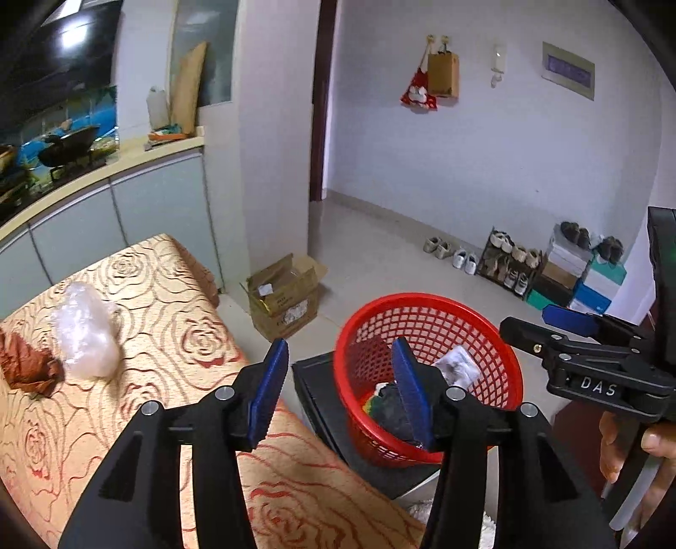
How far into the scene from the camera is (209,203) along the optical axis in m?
0.946

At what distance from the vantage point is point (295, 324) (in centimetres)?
107.3

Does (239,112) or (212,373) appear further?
(239,112)

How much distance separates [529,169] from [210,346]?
1.828 metres

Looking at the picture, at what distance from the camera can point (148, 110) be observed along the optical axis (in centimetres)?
85.9

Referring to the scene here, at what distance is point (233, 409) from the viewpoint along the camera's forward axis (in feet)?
0.230

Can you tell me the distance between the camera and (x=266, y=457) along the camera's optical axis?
0.149m

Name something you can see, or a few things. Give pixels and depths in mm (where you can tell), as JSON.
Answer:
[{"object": "cardboard box", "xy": [283, 295], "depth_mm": 947}, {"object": "table", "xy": [168, 304], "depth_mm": 256}, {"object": "clear plastic bag", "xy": [85, 332]}]

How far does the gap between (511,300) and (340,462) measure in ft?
5.388

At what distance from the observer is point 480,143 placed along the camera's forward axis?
1.350 m

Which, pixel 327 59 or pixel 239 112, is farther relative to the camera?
pixel 327 59

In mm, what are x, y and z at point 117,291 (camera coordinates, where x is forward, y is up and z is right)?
(259, -15, -299)

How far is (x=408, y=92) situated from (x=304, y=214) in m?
1.238

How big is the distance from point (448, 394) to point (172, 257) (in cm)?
38.7

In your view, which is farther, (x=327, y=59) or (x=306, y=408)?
(x=327, y=59)

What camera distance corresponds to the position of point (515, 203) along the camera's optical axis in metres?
1.378

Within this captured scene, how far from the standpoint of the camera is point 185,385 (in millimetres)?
184

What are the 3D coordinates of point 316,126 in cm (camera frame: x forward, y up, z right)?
(191.3, 129.2, -18.1)
